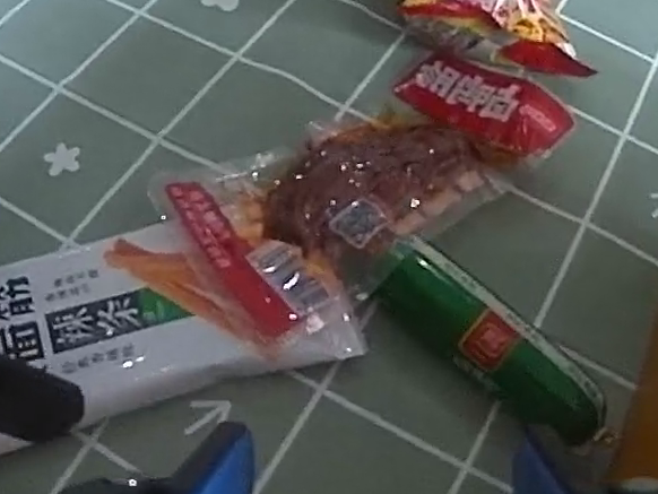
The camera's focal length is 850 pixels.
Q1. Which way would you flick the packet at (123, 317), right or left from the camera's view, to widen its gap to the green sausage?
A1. left

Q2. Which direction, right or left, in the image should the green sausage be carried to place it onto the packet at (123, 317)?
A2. left

